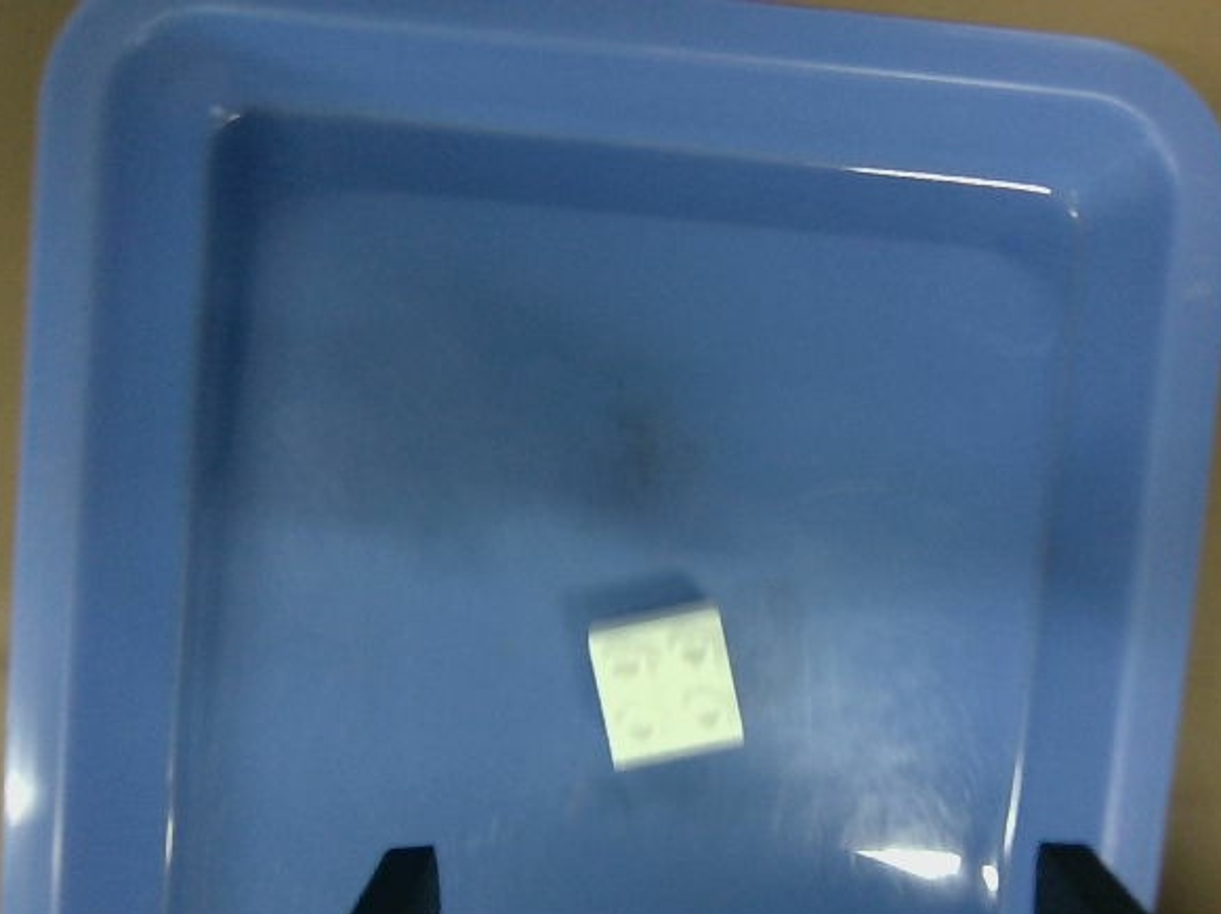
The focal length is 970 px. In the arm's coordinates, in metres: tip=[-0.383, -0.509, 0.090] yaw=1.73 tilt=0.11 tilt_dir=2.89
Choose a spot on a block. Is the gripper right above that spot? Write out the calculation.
Block: pixel (667, 683)
Where the gripper would land: (707, 749)
Offset right in the image ~ -0.008 m
Offset up in the image ~ 0.017 m
Image right, in the arm's axes = (cos(yaw), sin(yaw)) = (cos(1.73), sin(1.73)) = (-0.159, 0.987)
Image up, in the arm's axes = (-sin(yaw), cos(yaw)) = (-0.987, -0.159)
Move = offset right * image right + offset up * image up = -0.008 * (-0.159, 0.987) + 0.017 * (-0.987, -0.159) = (-0.016, -0.011) m
New position = tip + move = (-0.383, -0.509) + (-0.016, -0.011) = (-0.399, -0.520) m
Distance to move = sqrt((-0.016)**2 + (-0.011)**2) = 0.019 m
Lined up (within 0.02 m)? 0.019 < 0.02, so yes
